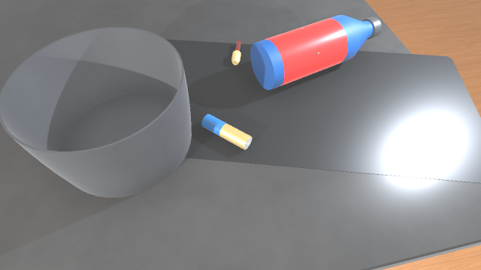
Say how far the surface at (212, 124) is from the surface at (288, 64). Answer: 0.125 m
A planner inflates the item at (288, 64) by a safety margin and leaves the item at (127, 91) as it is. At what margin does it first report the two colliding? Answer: 0.111 m
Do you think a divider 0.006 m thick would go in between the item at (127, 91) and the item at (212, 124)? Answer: yep
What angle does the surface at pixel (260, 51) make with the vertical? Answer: 1 degree
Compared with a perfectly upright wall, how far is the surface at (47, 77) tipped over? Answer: 2 degrees
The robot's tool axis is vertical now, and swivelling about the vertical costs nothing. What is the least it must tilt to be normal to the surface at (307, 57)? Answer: 58 degrees
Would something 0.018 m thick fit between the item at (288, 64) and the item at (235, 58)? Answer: yep
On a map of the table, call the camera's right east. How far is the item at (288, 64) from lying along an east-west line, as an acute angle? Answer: 27 degrees
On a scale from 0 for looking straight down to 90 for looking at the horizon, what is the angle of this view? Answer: 36 degrees
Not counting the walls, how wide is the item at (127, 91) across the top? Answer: 0.168 m
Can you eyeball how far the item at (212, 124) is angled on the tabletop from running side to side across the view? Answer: 34 degrees
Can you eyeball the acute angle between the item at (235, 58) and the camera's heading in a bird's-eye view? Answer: 7 degrees
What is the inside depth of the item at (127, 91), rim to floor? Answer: 0.101 m
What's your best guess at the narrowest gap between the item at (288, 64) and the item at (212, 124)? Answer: 0.079 m
